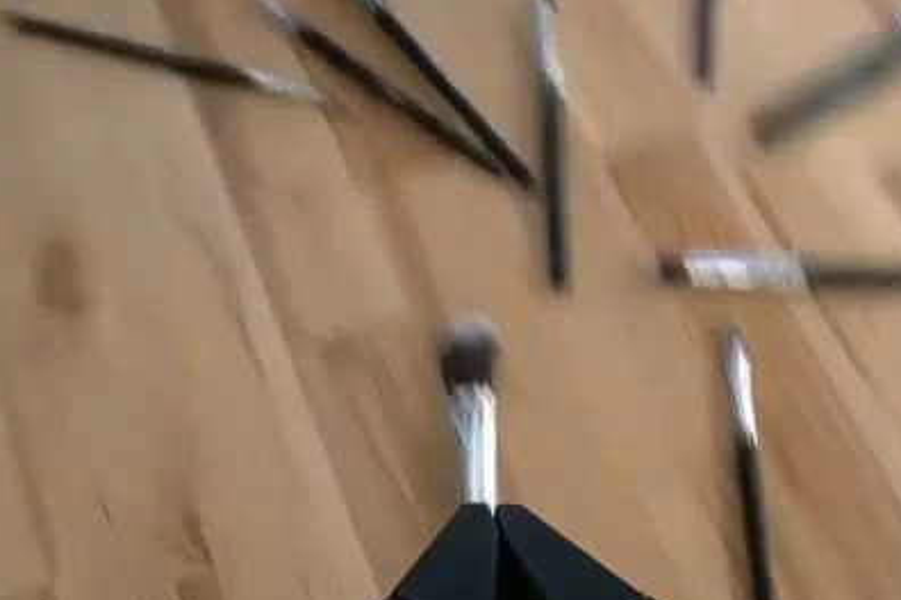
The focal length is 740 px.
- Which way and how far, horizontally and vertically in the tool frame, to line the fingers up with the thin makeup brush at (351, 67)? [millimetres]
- left 42 millimetres / up 79 millimetres
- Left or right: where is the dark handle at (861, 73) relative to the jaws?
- right
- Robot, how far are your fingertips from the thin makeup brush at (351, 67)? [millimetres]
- 231 millimetres
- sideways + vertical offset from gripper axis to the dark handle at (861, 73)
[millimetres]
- right 156 millimetres / up 77 millimetres
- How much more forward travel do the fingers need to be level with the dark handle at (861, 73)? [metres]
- 0.215 metres
